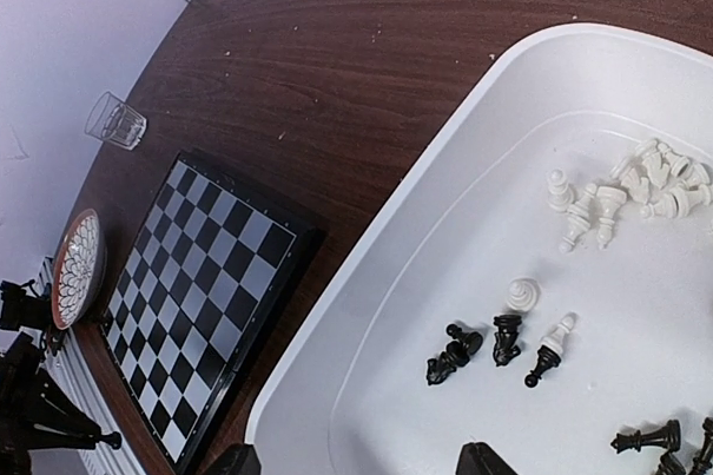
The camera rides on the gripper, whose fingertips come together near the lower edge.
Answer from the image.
tool tip to the glossy white rectangular plastic tub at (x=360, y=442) along axis - 0.121 metres
hand lateral shift for the glossy white rectangular plastic tub - 0.004 metres right
